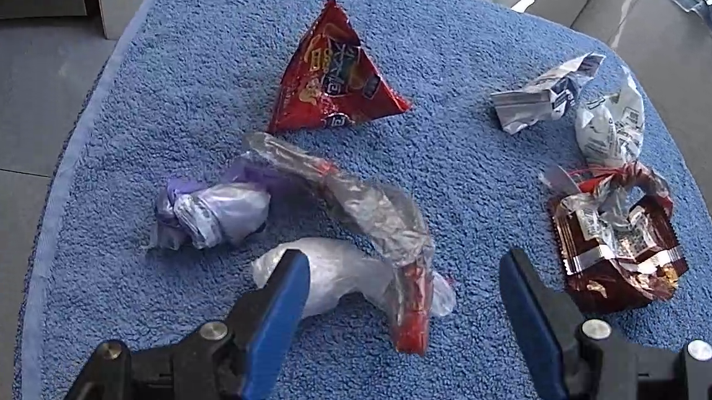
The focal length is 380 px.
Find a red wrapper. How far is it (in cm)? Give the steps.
Location: (333, 85)
Edge pixels: (268, 125), (367, 54)
Size in pixels = sqrt((367 - 268)^2 + (125 - 54)^2) = 122 px
True size ≈ 7.1 cm
Depth = focal length * true size / size in pixels = 380 * 7.1 / 122 = 22.1 cm
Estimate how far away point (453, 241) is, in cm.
21.6
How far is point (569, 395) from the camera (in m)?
0.059
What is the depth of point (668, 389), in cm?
5.7
